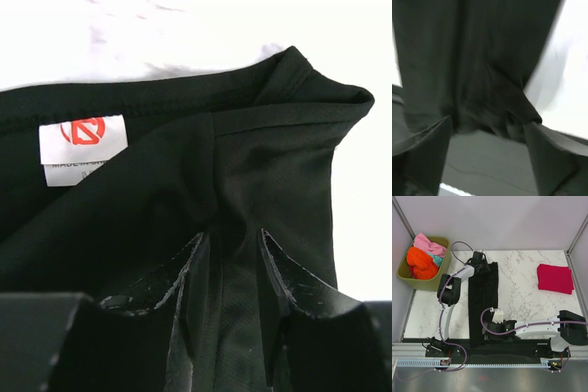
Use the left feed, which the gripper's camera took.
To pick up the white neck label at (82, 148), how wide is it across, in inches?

My estimate is 0.8 inches.

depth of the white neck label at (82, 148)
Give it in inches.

That's 4.9 inches.

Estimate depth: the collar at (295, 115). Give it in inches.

Estimated at 6.0 inches.

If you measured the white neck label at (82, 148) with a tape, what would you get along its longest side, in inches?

Somewhere around 1.3 inches.

